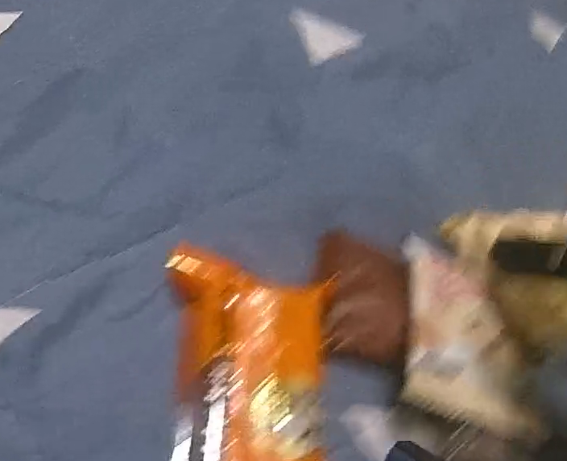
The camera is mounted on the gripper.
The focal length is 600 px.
In the real scene, pixel (233, 222) and pixel (532, 197) are separated by 0.164 meters, point to point.
The estimated depth of pixel (207, 133) from the camera is 0.258 meters.
From where the picture was taken, pixel (532, 197) is about 0.297 meters away.
